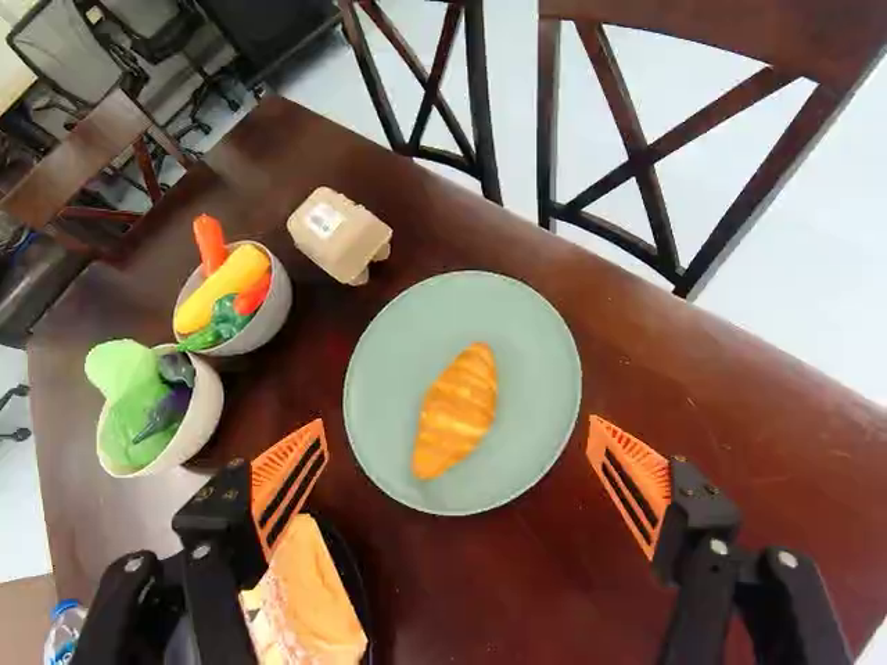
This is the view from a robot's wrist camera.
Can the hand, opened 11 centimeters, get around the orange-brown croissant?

Yep

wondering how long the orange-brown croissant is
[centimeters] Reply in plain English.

Around 12.6 centimeters long.

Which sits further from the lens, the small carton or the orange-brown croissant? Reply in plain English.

The farther one is the small carton.

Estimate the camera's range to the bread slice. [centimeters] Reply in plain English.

The camera is 26.7 centimeters from the bread slice.

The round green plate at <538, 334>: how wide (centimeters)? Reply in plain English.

I'd put it at 25.7 centimeters.

